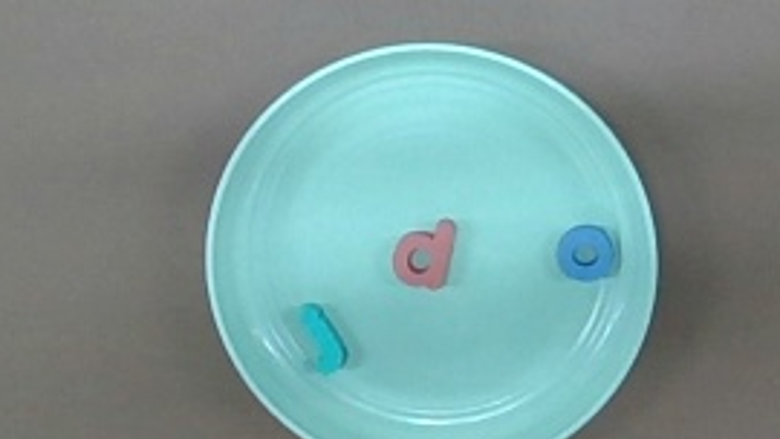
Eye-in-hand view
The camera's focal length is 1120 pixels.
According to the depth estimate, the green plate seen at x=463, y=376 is 0.515m from the camera.
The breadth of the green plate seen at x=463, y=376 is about 0.196m.
